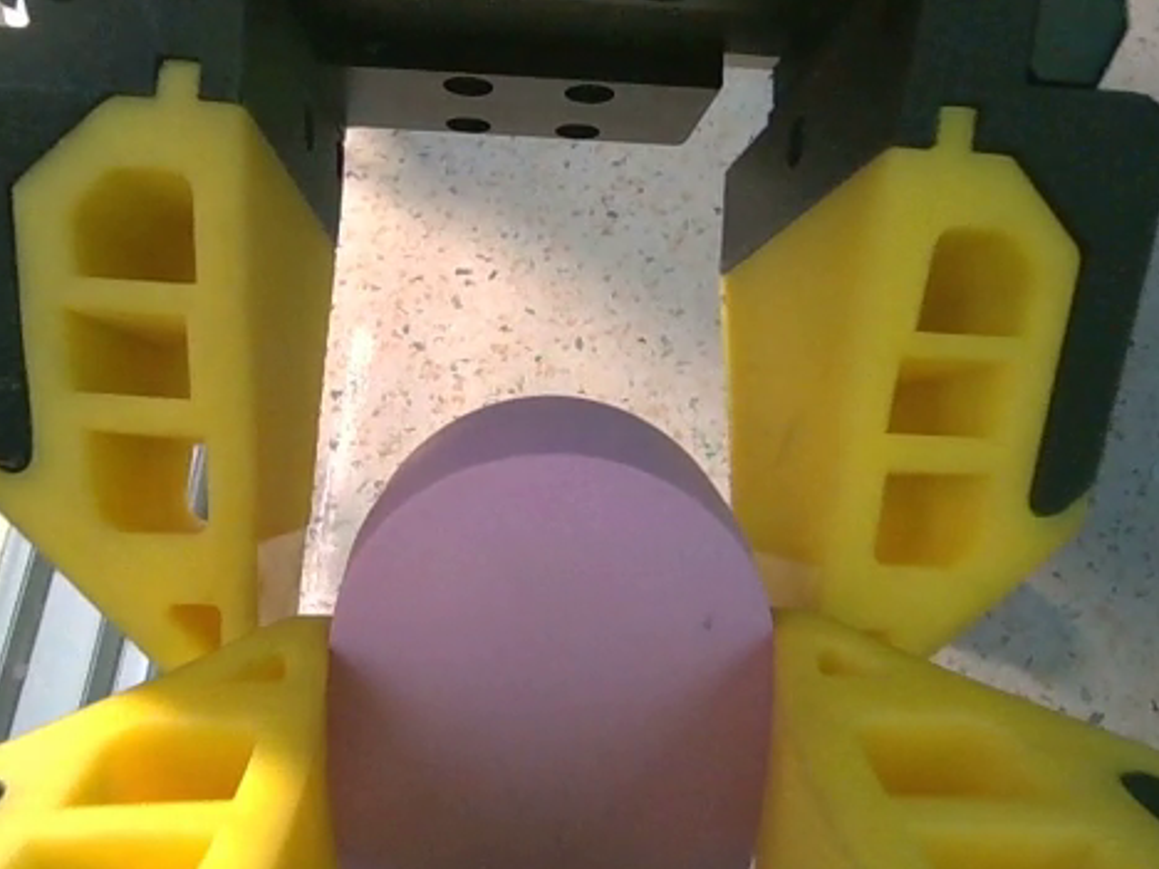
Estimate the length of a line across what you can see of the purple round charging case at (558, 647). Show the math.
Actual span ≈ 3.8 cm
Endpoints: (330, 647), (771, 647)
Apparent span = 771 - 330 = 441 px
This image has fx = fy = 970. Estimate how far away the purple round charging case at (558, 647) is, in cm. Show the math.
Distance = focal length · actual span / apparent span = 970 · 3.8 / 441 = 8.4 cm
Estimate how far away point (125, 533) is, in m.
0.089
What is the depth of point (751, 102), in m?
0.340
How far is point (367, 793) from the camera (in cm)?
8.2
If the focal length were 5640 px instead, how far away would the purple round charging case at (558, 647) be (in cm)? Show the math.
Distance = focal length · actual span / apparent span = 5640 · 3.8 / 441 = 48.6 cm
